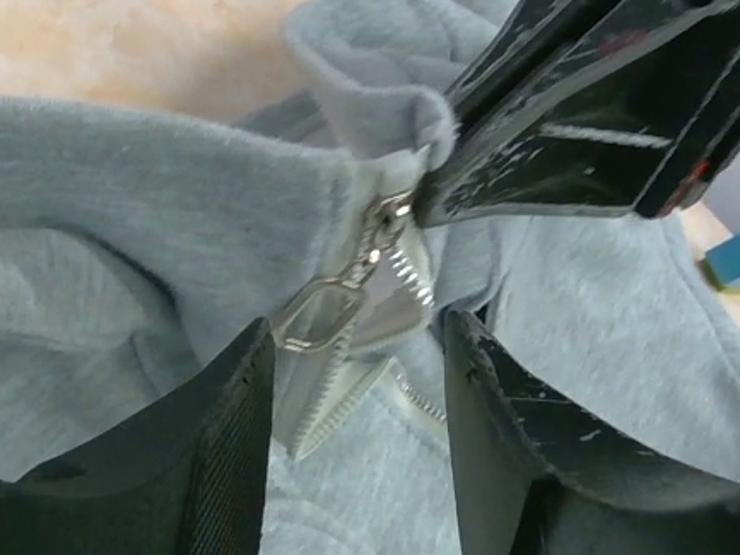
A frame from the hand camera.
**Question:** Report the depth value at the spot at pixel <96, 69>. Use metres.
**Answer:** 0.284 metres

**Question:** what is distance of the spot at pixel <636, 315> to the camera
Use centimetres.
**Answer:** 42.7 centimetres

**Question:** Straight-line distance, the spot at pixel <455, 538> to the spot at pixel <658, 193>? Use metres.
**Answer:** 0.147 metres

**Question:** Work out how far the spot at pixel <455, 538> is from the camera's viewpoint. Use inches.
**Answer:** 10.8 inches

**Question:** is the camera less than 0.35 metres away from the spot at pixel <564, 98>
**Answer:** yes

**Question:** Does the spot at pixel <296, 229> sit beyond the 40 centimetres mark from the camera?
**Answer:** no

